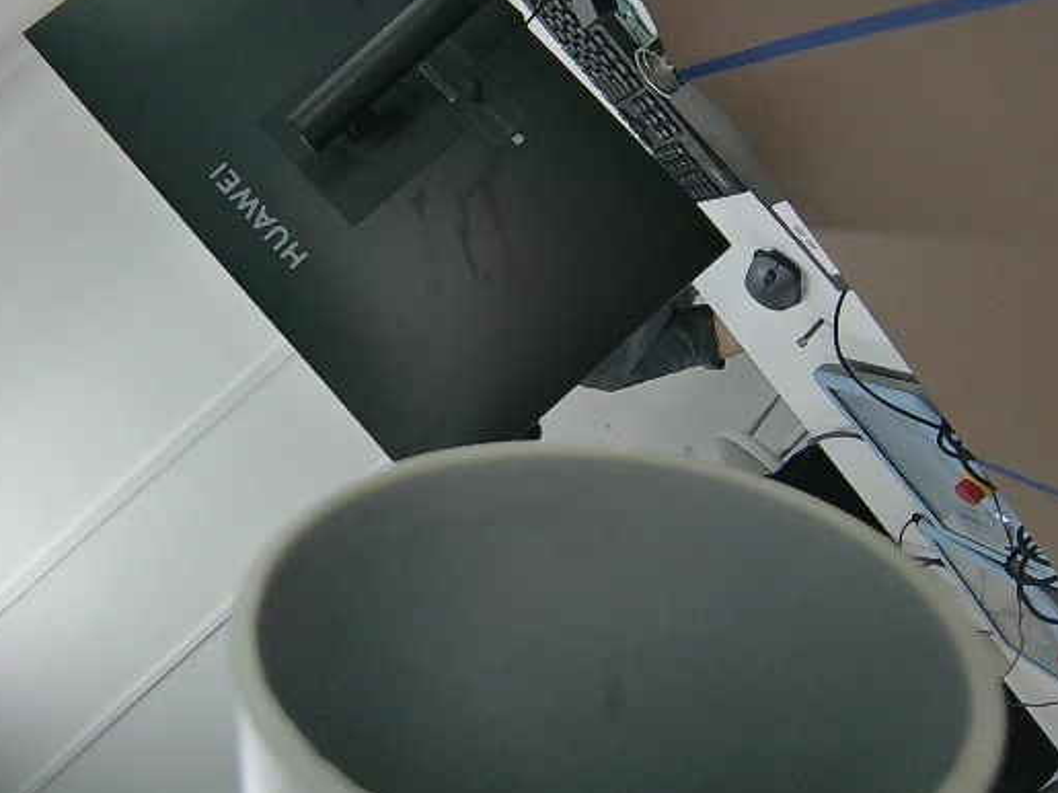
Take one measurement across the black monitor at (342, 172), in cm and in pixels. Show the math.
Real span ≈ 31.5 cm
Edges: (229, 272), (519, 16)
Span in pixels = √((519 − 229)² + (272 − 16)²) = 387 px
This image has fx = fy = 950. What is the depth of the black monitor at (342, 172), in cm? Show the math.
Distance from the camera = focal length × real span ÷ span in pixels = 950 × 31.5 ÷ 387 = 77.3 cm
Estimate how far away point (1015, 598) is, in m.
1.204
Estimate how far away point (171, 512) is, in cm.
253.3
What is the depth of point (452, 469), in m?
0.146
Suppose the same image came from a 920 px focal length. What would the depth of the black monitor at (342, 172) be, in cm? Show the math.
Distance from the camera = focal length × real span ÷ span in pixels = 920 × 31.5 ÷ 387 = 74.9 cm
